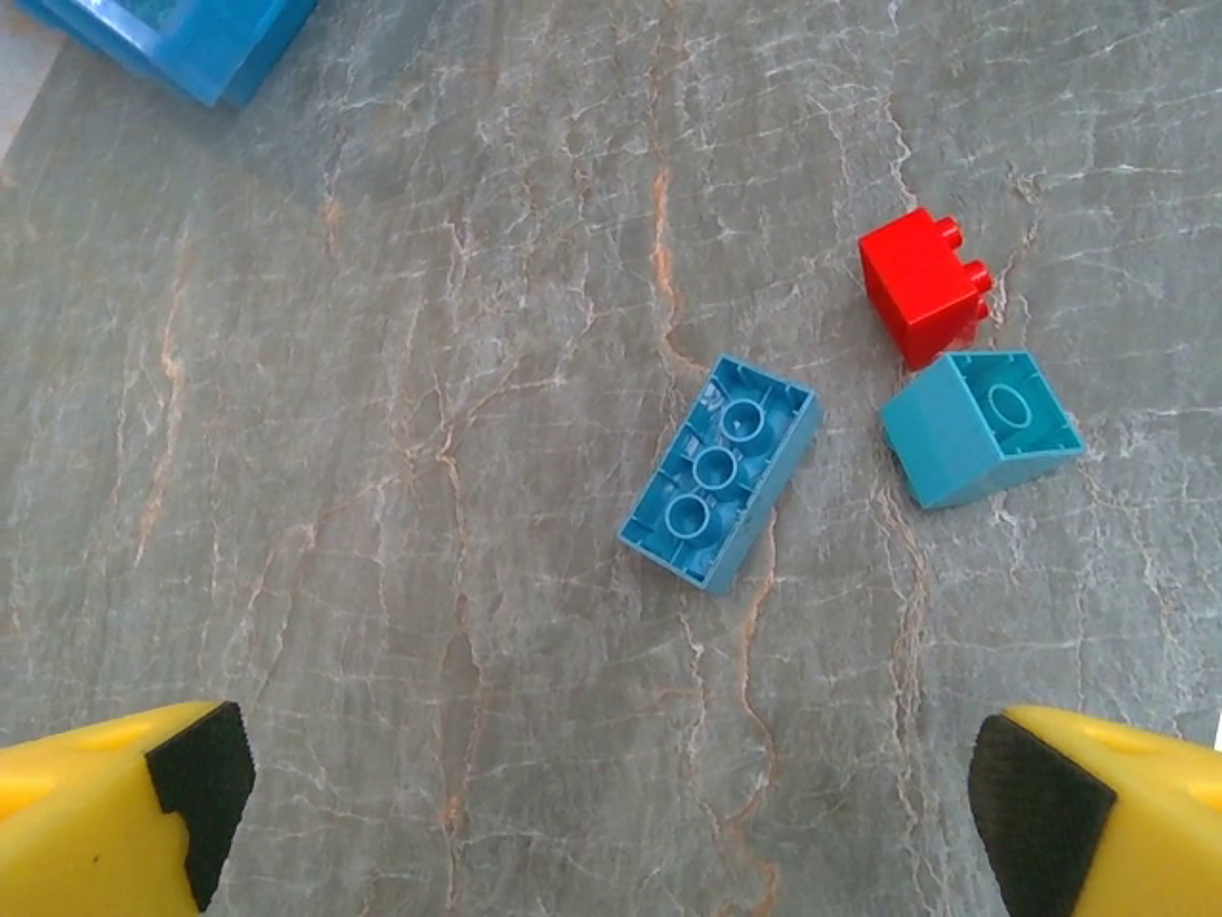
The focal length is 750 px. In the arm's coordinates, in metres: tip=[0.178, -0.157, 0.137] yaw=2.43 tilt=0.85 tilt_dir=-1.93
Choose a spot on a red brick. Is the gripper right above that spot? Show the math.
Red brick: pixel (925, 287)
Where the gripper would land: (792, 726)
Offset right in the image ≈ 0.050 m
Offset up in the image ≈ 0.109 m
Image right, in the arm's axes = (cos(yaw), sin(yaw)) = (cos(2.43), sin(2.43)) = (-0.757, 0.653)
Image up, in the arm's axes = (-sin(yaw), cos(yaw)) = (-0.653, -0.757)
Move = offset right · image right + offset up · image up = 0.050 · (-0.757, 0.653) + 0.109 · (-0.653, -0.757) = (-0.109, -0.050) m
Goal = tip + move = (0.178, -0.157) + (-0.109, -0.050) = (0.069, -0.207) m
Distance to move = √((-0.109)² + (-0.050)²) = 0.120 m
Lined up (within 0.02 m)? 0.120 ≥ 0.02, so no
